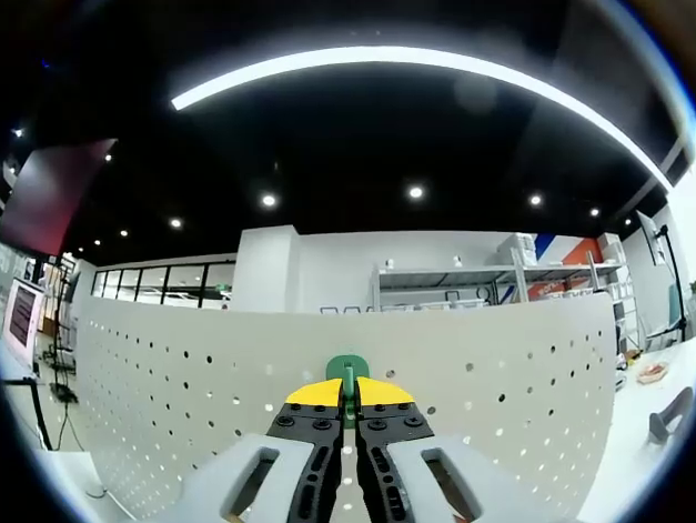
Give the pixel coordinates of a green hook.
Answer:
(346, 368)

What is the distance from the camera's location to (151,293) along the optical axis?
3439 millimetres

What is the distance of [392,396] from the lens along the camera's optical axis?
3.33 inches

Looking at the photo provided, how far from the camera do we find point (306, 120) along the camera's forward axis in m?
1.843

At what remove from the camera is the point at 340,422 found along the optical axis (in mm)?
67

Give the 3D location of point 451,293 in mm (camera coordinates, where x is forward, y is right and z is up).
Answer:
(2541, 1207, -370)

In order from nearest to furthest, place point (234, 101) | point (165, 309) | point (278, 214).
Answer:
1. point (165, 309)
2. point (234, 101)
3. point (278, 214)

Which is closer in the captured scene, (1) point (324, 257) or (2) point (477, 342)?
(2) point (477, 342)

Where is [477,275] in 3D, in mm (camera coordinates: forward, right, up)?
(2196, 1363, -142)

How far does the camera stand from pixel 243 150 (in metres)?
2.082

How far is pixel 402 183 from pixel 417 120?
32.16 inches

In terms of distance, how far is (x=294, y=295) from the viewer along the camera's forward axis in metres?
2.644

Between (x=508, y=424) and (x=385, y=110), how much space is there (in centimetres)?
218.1

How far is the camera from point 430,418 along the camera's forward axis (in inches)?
4.51

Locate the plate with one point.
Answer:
(525, 384)

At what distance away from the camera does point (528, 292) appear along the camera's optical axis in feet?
7.579

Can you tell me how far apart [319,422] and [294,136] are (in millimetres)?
2366

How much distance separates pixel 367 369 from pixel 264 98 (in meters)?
2.217

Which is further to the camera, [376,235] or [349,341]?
[376,235]
